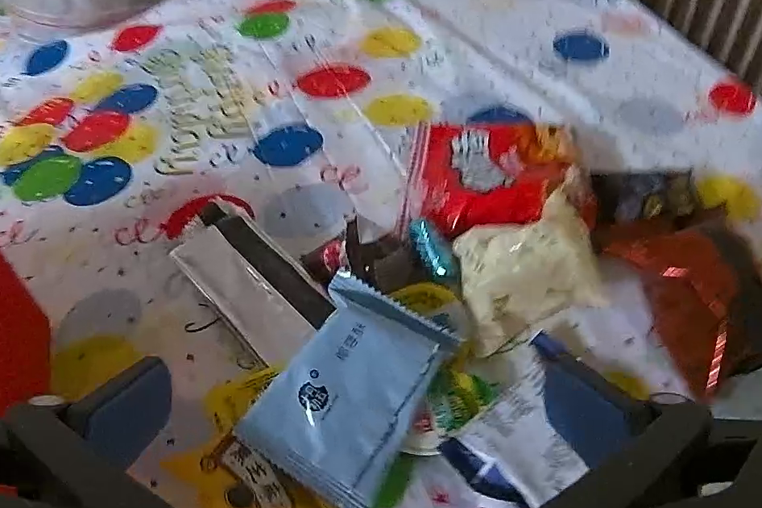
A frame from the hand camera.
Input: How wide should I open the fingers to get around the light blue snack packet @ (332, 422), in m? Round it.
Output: roughly 0.05 meters
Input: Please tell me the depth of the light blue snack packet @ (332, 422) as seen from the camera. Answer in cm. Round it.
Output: roughly 22 centimeters
